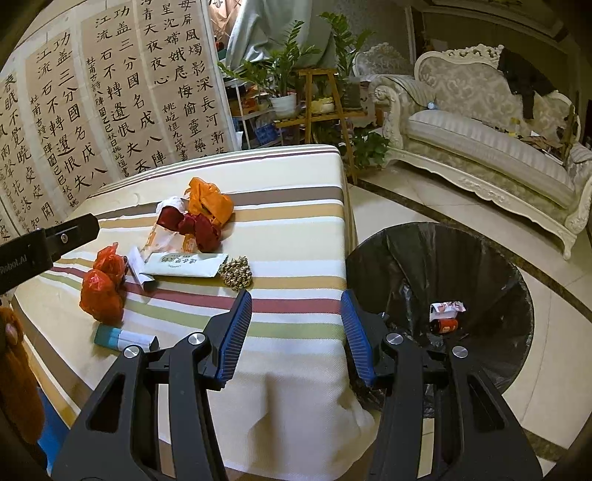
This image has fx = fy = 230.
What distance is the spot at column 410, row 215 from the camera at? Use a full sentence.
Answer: The estimated depth of the spot at column 410, row 215 from the camera is 1177 mm.
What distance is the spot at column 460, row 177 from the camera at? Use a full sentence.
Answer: The estimated depth of the spot at column 460, row 177 from the camera is 1162 mm.
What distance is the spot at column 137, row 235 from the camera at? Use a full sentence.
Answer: The estimated depth of the spot at column 137, row 235 from the camera is 268 mm.
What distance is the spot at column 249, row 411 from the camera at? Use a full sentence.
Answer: The estimated depth of the spot at column 249, row 411 from the camera is 106 mm.
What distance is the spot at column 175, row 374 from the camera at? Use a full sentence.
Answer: The estimated depth of the spot at column 175, row 374 from the camera is 53 mm.
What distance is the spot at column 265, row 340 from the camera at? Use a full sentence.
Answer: The estimated depth of the spot at column 265, row 340 from the camera is 143 mm.
